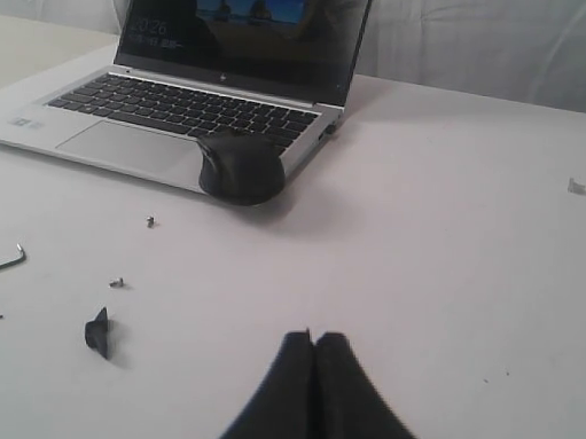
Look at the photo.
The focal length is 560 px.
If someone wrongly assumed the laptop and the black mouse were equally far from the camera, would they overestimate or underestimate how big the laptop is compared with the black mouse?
underestimate
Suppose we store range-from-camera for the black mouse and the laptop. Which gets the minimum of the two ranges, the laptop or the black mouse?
the black mouse
